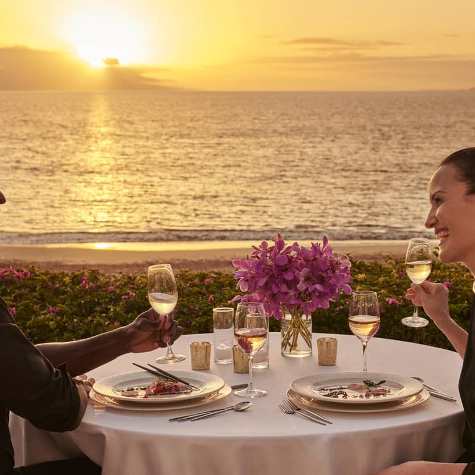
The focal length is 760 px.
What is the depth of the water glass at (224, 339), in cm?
371.3
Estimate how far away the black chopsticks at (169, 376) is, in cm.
331.4
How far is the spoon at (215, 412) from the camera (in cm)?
297.9
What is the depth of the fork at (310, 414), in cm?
297.1
